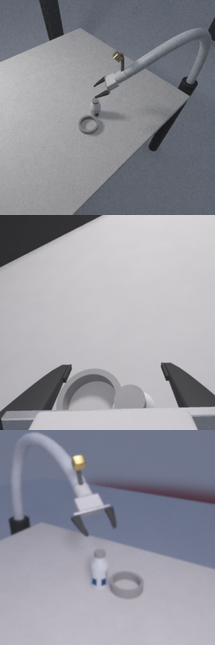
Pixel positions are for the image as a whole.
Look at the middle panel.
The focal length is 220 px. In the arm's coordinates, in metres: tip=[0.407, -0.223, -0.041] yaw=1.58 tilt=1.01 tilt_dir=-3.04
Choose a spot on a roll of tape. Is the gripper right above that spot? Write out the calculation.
Roll of tape: pixel (81, 381)
Where the gripper would land, going straight down: (127, 396)
Gap right in the image ≈ -0.083 m
Gap up in the image ≈ 0.070 m
Image right, in the arm's axes = (cos(yaw), sin(yaw)) = (cos(1.58), sin(1.58)) = (-0.009, 1.000)
Image up, in the arm's axes = (-sin(yaw), cos(yaw)) = (-1.000, -0.009)
Move = gap right × image right + gap up × image up = -0.083 × (-0.009, 1.000) + 0.070 × (-1.000, -0.009) = (-0.069, -0.084) m
New position = tip + move = (0.407, -0.223) + (-0.069, -0.084) = (0.338, -0.307) m
Distance to move = √((-0.069)² + (-0.084)²) = 0.109 m
Lined up (within 0.02 m)? 0.109 ≥ 0.02, so no
